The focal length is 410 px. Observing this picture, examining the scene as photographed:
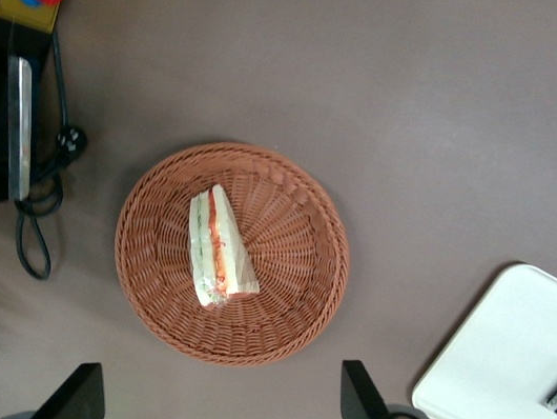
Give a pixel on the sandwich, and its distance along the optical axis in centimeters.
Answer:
[218,250], 45.8 centimeters

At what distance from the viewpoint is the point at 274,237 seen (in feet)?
1.740

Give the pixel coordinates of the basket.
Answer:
(293, 322)

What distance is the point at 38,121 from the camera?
53.2 centimetres

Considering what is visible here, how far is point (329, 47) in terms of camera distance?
19.35 inches

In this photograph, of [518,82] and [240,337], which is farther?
[240,337]

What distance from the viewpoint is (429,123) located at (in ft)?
1.647

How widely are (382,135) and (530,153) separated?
0.181 meters

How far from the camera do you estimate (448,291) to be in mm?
548

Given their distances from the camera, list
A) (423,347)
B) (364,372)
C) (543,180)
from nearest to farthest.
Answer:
(364,372), (543,180), (423,347)

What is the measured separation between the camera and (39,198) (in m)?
0.540

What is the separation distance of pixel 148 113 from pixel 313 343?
15.24 inches

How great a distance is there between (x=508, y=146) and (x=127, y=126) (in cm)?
47.6

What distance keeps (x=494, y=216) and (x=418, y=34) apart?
24.3cm

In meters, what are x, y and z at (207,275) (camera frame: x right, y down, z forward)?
(-0.078, 0.072, 0.444)

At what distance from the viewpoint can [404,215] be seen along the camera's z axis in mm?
530

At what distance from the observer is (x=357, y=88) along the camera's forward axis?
499 mm

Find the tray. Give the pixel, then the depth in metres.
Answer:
[503,364], 0.565 metres

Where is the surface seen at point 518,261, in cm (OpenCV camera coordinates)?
(31.6, 6.9, 53.2)

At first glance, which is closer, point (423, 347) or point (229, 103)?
point (229, 103)
